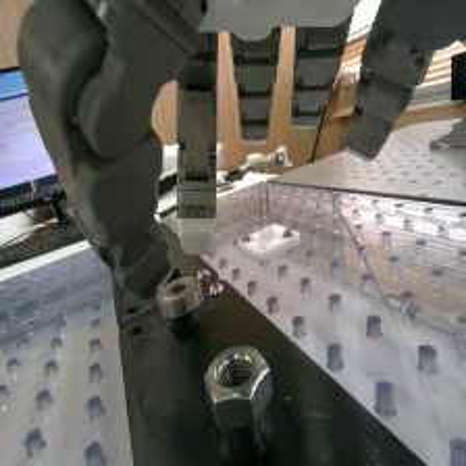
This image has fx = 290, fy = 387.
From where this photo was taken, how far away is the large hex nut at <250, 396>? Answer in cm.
About 8.0 cm.
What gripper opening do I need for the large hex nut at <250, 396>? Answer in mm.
About 18 mm.
